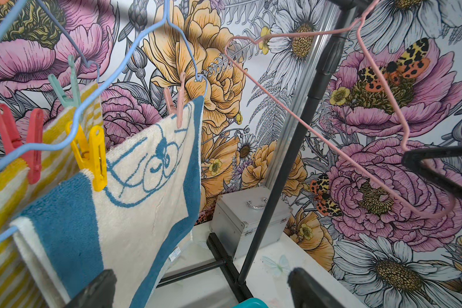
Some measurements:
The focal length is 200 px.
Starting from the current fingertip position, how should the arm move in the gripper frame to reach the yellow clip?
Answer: 91 mm to the left, 30 mm up, 82 mm forward
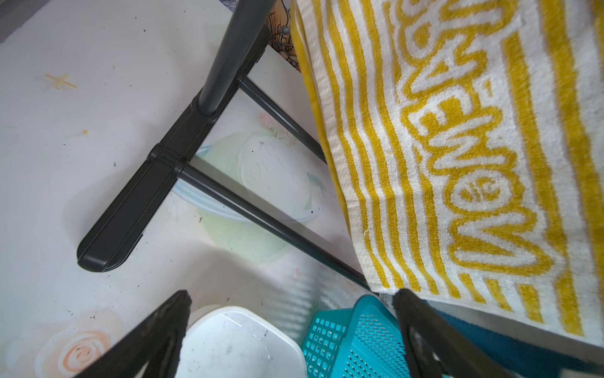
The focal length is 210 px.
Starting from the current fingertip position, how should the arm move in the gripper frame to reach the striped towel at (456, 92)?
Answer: 105 mm to the right, 75 mm up, 86 mm forward
